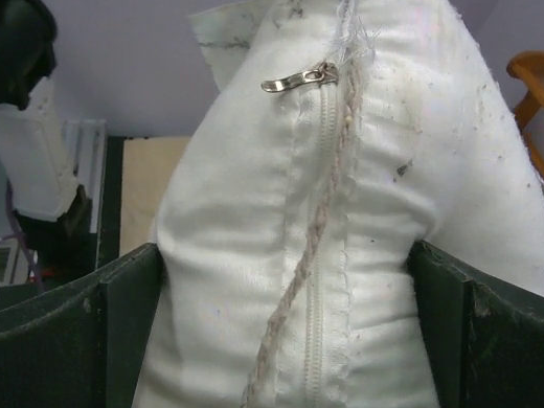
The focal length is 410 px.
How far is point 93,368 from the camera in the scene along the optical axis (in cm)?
9.8

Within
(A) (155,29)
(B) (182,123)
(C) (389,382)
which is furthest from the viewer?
(B) (182,123)

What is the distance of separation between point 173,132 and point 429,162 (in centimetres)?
81.0

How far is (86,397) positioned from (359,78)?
112mm

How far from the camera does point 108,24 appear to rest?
26.42 inches

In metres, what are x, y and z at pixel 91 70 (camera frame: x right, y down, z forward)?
(-0.319, -0.236, 0.734)

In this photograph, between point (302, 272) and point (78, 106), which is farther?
point (78, 106)

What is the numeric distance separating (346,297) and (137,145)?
767mm

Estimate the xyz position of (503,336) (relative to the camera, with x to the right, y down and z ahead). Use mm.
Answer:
(48, 27, 82)

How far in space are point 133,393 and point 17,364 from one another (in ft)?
0.20

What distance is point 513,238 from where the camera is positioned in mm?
136

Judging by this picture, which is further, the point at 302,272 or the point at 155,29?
the point at 155,29

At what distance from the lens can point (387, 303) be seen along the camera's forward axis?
125 millimetres

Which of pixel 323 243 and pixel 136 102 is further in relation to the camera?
pixel 136 102

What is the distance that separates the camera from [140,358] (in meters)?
0.13

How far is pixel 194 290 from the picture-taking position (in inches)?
5.10

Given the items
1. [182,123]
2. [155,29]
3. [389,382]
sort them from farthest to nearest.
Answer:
1. [182,123]
2. [155,29]
3. [389,382]

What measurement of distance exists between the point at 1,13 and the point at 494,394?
41.8 centimetres

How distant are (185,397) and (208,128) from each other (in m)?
0.09

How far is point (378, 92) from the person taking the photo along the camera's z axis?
124 millimetres

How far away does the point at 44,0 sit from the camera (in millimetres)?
626

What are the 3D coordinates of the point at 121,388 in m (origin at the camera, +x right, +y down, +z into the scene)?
(-0.041, 0.051, 0.114)

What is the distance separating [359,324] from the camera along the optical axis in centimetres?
11.9
